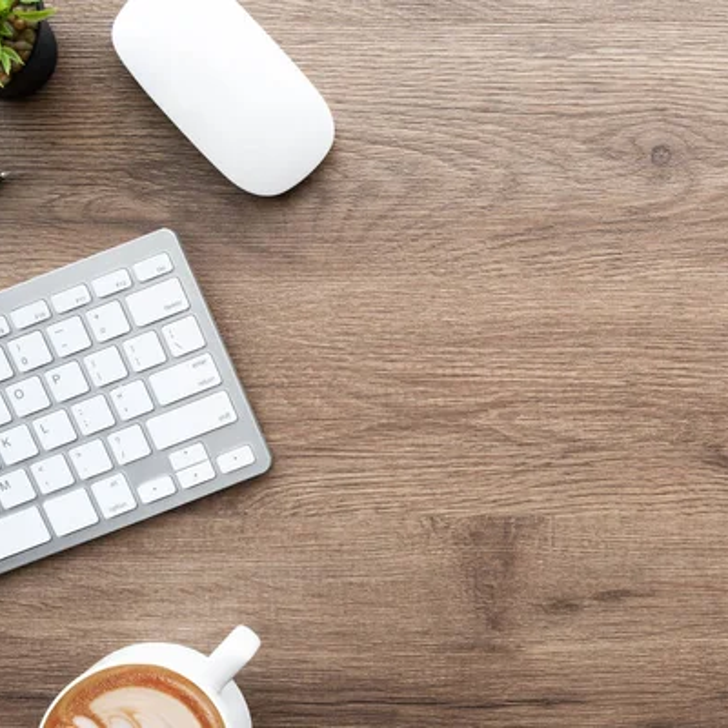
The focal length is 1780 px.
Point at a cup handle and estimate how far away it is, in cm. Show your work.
Location: (232, 656)
Opposite edges: (212, 687), (252, 630)
Apparent size = sqrt((252 - 212)^2 + (687 - 630)^2) = 70 px
True size: about 2.9 cm
Distance = focal length * true size / apparent size = 1780 * 2.9 / 70 = 73.7 cm
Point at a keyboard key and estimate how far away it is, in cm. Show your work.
Location: (192, 421)
Opposite edges: (150, 435), (232, 404)
Apparent size = sqrt((232 - 150)^2 + (435 - 404)^2) = 88 px
True size: about 3.8 cm
Distance = focal length * true size / apparent size = 1780 * 3.8 / 88 = 76.9 cm
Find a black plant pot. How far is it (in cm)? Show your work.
Location: (31, 68)
Opposite edges: (10, 99), (53, 33)
Apparent size = sqrt((53 - 10)^2 + (99 - 33)^2) = 79 px
True size: about 3.4 cm
Distance = focal length * true size / apparent size = 1780 * 3.4 / 79 = 76.6 cm
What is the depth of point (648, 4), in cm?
78.6
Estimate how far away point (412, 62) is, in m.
0.786
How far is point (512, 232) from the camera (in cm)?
78.9
